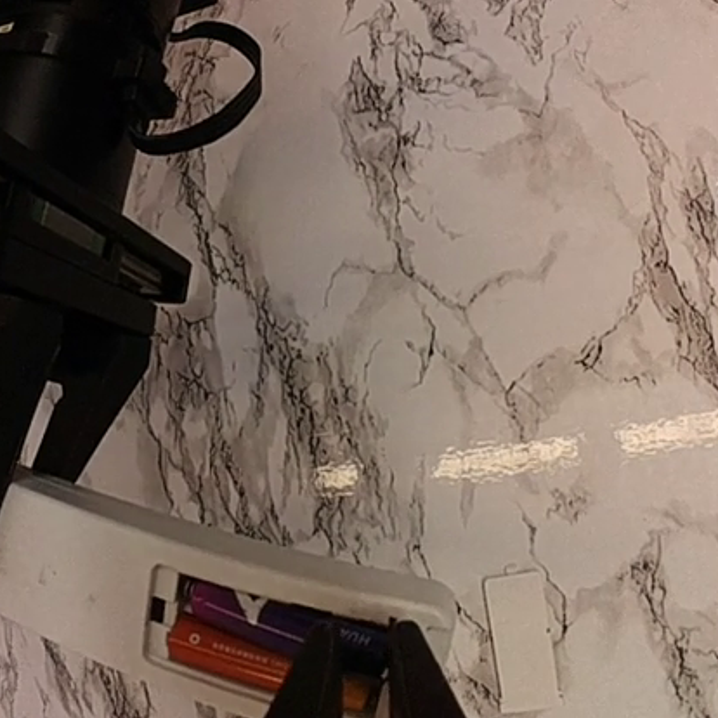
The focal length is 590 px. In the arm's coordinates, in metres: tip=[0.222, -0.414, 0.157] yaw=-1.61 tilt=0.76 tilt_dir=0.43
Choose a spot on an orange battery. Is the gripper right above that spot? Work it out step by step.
Orange battery: at (196, 646)
Going straight down, the gripper lands at: (383, 635)
Offset right in the picture ~ -0.038 m
Offset up in the picture ~ -0.005 m
Picture right, in the arm's axes = (cos(yaw), sin(yaw)) = (cos(-1.61), sin(-1.61)) = (-0.039, -0.999)
Picture up, in the arm's axes = (-sin(yaw), cos(yaw)) = (0.999, -0.039)
Move = offset right * picture right + offset up * picture up = -0.038 * (-0.039, -0.999) + (-0.005) * (0.999, -0.039) = (-0.004, 0.038) m
Target = tip + move = (0.222, -0.414) + (-0.004, 0.038) = (0.218, -0.376) m
Distance to move = sqrt((-0.004)**2 + 0.038**2) = 0.038 m
Lined up (within 0.02 m)? 0.038 >= 0.02, so no
